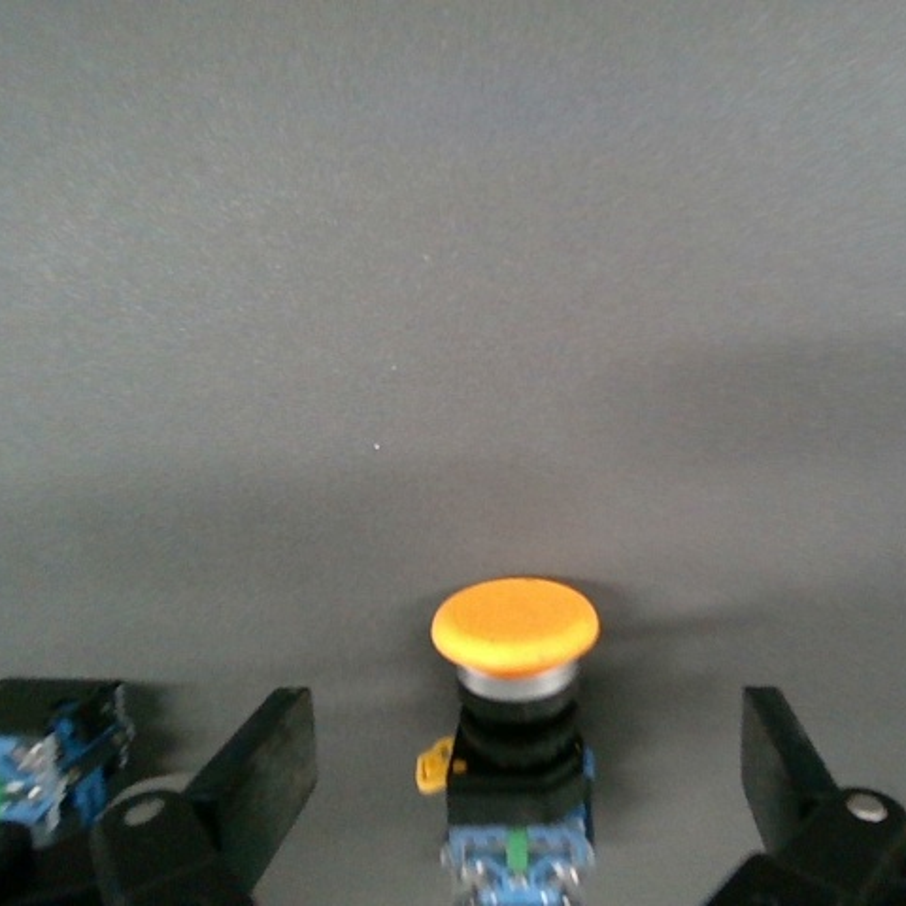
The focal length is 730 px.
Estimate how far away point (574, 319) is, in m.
0.178
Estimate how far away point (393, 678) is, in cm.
19.8
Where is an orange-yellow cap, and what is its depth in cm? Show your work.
Pixel: (504, 627)
Edges: (433, 628), (597, 628)
Size in the image = 597 - 433 = 164 px
Physical size ≈ 3.9 cm
Distance from the camera = focal length × physical size / size in the image = 730 × 3.9 / 164 = 17.4 cm
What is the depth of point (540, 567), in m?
0.191
